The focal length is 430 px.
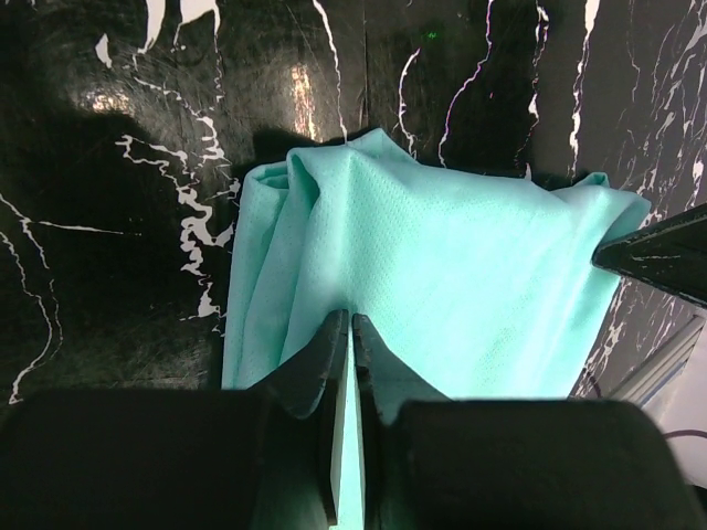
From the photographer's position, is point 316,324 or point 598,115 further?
point 598,115

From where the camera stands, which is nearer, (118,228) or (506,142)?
(118,228)

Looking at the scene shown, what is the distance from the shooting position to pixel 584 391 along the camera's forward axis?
0.397m

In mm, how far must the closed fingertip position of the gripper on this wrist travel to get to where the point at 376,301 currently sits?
17

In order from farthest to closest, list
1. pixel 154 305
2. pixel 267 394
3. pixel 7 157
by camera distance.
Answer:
pixel 154 305
pixel 7 157
pixel 267 394

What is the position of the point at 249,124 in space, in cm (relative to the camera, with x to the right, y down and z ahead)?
(-2.9, -4.0, 11.8)

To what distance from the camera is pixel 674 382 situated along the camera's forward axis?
25.19 inches

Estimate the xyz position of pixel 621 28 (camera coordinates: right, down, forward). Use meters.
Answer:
(0.129, -0.117, 0.206)

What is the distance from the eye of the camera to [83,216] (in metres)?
0.103

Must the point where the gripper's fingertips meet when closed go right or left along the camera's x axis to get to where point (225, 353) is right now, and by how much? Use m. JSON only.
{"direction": "left", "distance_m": 0.040}

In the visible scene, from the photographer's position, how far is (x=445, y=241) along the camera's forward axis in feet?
0.467

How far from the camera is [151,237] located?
11.5cm

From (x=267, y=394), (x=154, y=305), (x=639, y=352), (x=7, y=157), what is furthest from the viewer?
(x=639, y=352)

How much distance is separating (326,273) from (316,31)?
6.8 cm

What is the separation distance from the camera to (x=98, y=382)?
0.399 ft

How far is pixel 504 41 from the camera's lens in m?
0.164

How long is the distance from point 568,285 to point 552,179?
0.184ft

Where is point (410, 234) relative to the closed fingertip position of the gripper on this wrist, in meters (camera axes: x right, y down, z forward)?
(0.019, -0.030, -0.018)

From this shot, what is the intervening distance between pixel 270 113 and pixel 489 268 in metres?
0.099

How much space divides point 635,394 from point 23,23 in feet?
2.095

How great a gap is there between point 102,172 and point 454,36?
4.76 inches

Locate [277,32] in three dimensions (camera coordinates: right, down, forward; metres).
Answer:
(-0.021, -0.063, 0.114)

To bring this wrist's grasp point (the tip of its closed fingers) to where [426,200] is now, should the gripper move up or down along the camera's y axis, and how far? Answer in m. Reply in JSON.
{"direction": "up", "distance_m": 0.040}

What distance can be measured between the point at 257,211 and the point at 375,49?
0.063 m

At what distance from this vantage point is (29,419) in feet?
0.108

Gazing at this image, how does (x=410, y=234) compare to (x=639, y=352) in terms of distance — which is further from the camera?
(x=639, y=352)

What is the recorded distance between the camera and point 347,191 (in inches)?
4.57
